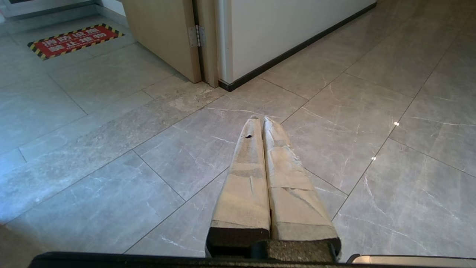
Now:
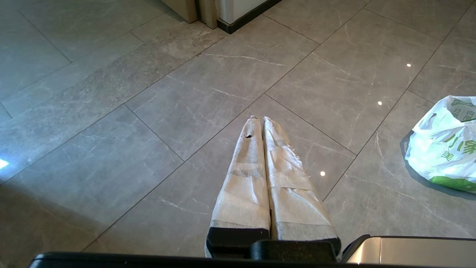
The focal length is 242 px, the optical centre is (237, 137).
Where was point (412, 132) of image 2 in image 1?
[397, 174]
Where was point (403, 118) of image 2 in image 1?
[388, 161]
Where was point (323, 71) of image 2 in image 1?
[313, 122]
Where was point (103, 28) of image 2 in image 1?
[118, 86]
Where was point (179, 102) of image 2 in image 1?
[183, 148]
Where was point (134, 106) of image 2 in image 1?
[141, 151]
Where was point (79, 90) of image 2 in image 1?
[91, 137]
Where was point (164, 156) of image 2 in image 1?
[167, 196]
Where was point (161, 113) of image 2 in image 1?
[165, 158]
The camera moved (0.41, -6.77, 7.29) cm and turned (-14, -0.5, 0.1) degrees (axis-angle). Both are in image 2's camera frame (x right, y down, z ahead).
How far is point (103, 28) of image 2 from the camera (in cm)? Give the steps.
Match in image 1: (118, 86)
Lens distortion: small
Corrected for the turn = (118, 86) rotated by (14, 0.5, -0.1) degrees = (110, 20)
Parallax in y = 20 - 28 = -8 px, too small to triangulate
Depth by eye ≈ 122.6 cm
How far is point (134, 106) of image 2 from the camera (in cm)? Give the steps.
Match in image 1: (141, 151)
Lens distortion: small
Corrected for the turn = (141, 151) rotated by (14, 0.5, -0.1) degrees = (142, 92)
Parallax in y = 92 - 106 = -14 px
Pixels from centre = 92 - 137 = -45 px
Depth = (focal length × move down - pixels from centre × move ahead) / parallax = (242 × (-6.77) - (-45) × 7.29) / (-14) = (-1638.34 - (-328.05)) / (-14) = -1310.29 / (-14) = 93.6 cm
